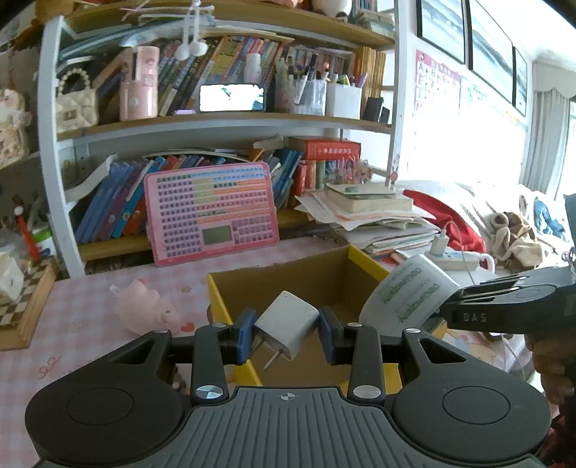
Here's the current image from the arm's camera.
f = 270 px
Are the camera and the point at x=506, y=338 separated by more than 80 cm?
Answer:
No
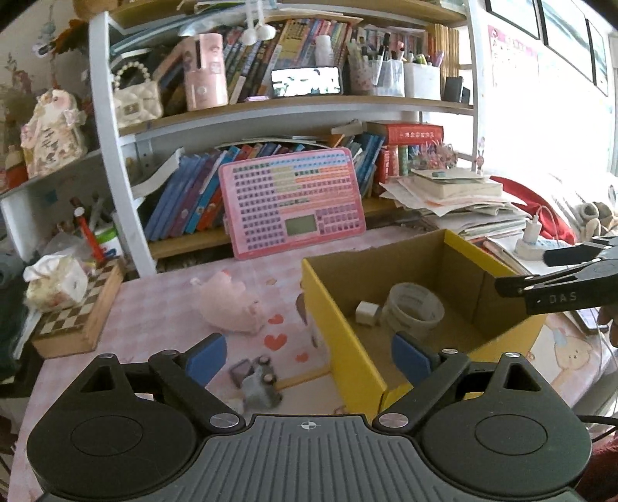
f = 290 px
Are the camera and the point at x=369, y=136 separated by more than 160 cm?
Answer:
No
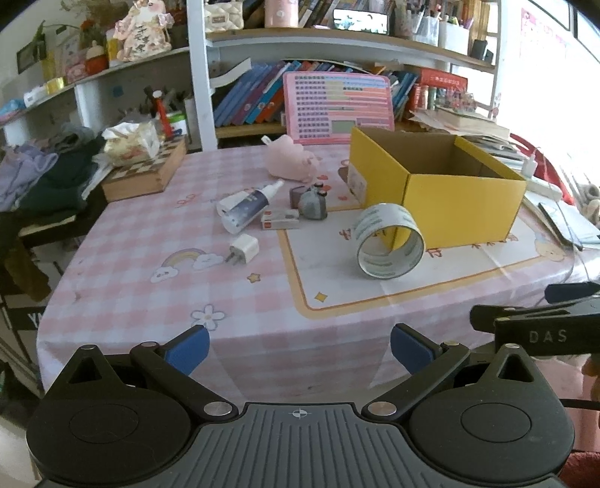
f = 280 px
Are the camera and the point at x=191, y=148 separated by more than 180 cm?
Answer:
No
